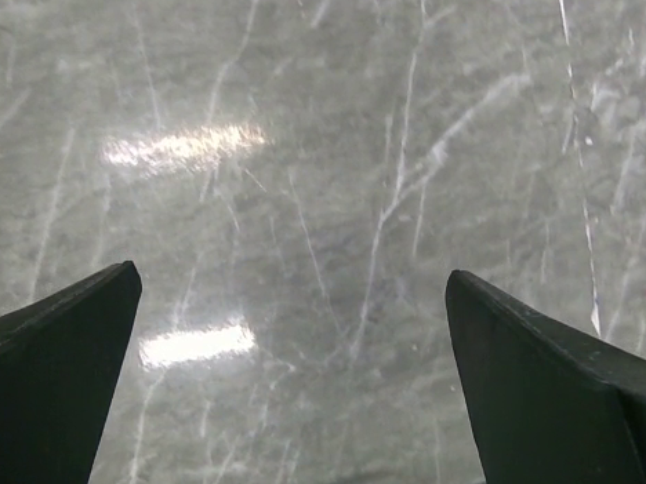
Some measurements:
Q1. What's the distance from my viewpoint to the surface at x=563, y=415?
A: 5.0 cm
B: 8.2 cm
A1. B: 8.2 cm

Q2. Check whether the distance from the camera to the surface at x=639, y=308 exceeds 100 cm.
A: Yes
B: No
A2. B: No

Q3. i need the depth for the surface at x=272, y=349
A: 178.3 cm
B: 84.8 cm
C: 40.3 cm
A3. C: 40.3 cm

